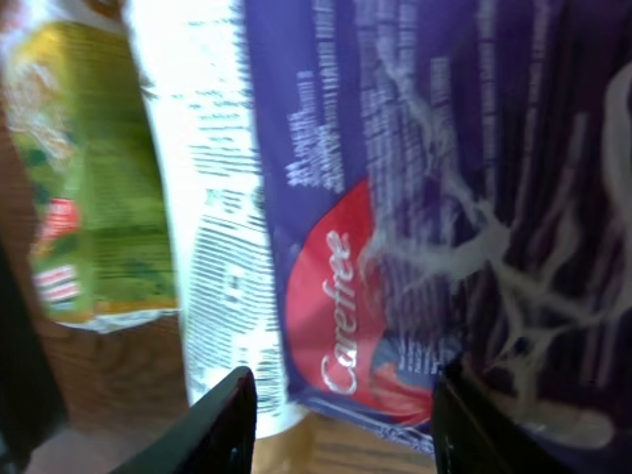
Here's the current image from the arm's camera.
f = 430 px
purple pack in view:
yep
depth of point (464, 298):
8.4 centimeters
